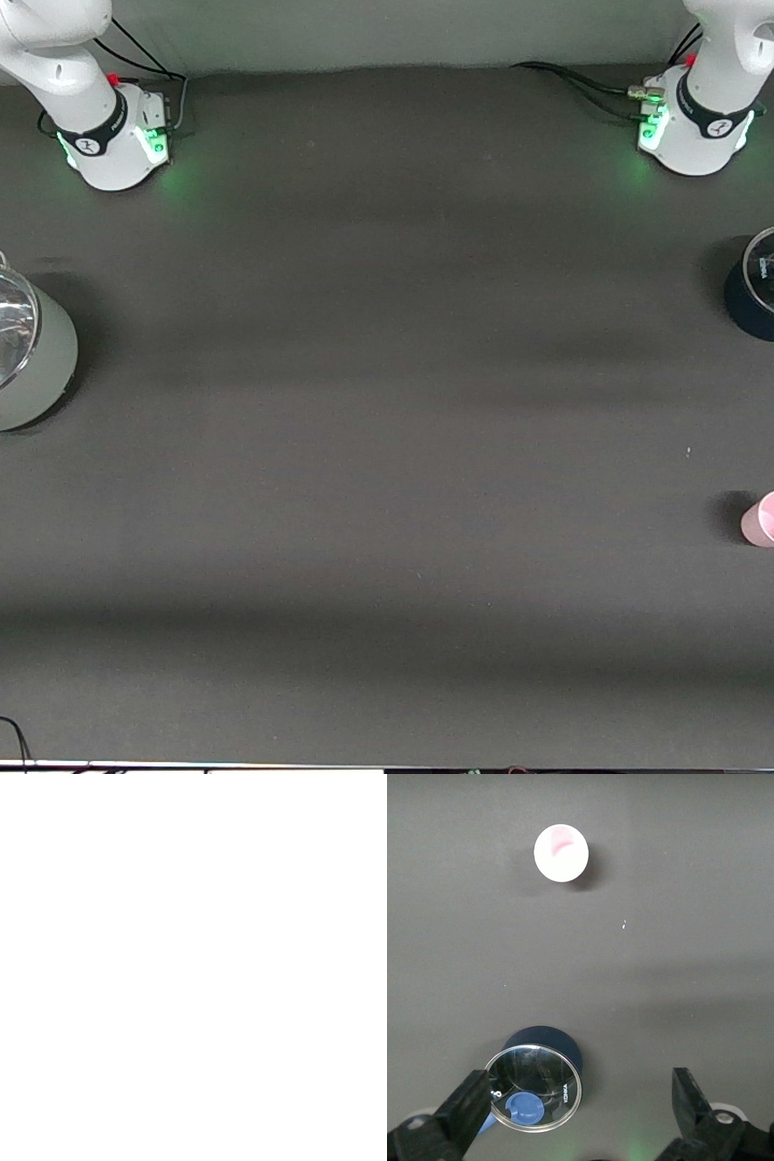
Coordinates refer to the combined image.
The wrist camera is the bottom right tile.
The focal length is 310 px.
Operator: how much do we shift the wrist sideways to center the fingers on the pale round cup at [560, 853]
Answer in mm.
Robot: 52 millimetres to the left.
Operator: From the fingertips, how far forward (along the gripper axis) is the pale round cup at [560, 853] (mm)?
Robot: 325 millimetres.
Operator: In the wrist camera's image, what's the vertical gap between the pale round cup at [560, 853] and the gripper's pointing direction (mm)?
Robot: 211 millimetres up.
